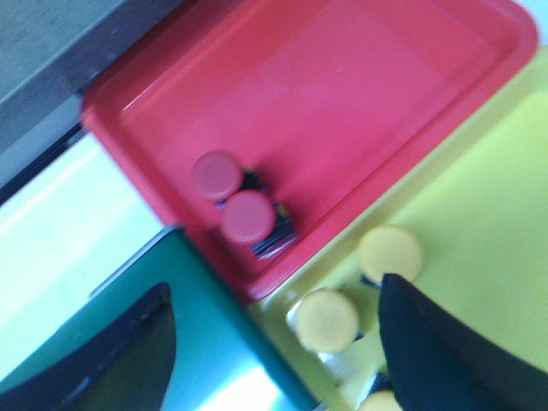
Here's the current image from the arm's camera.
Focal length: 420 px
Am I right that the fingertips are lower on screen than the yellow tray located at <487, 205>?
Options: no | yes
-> yes
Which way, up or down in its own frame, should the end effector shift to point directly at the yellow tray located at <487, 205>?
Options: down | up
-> down
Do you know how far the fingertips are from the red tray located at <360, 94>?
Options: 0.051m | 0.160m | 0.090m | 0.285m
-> 0.285m
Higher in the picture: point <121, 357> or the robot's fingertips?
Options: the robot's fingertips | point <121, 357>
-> the robot's fingertips
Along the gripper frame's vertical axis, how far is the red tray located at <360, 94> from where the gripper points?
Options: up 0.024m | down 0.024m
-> up 0.024m
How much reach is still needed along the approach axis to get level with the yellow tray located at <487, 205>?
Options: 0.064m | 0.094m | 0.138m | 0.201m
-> 0.201m
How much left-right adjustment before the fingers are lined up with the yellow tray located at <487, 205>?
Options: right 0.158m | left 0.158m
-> right 0.158m
